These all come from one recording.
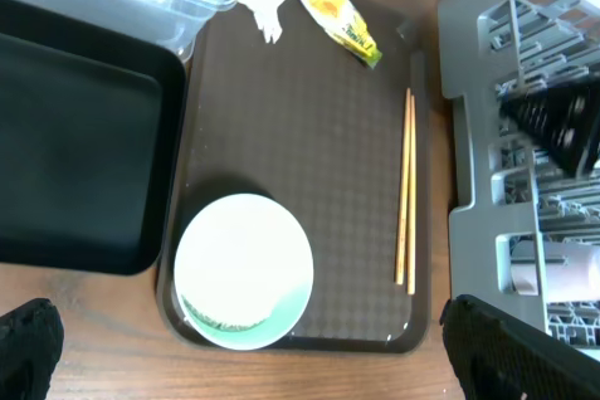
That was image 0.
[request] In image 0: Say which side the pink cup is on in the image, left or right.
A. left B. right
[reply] B
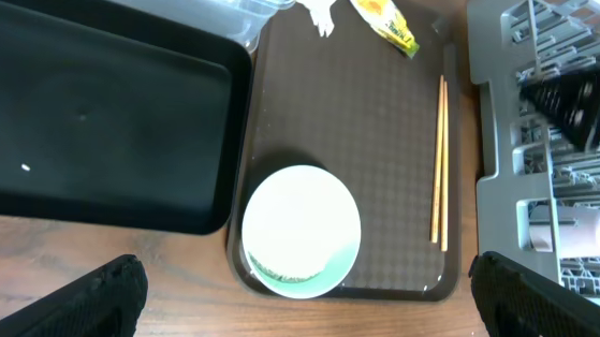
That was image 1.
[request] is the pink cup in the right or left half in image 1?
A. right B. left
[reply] A
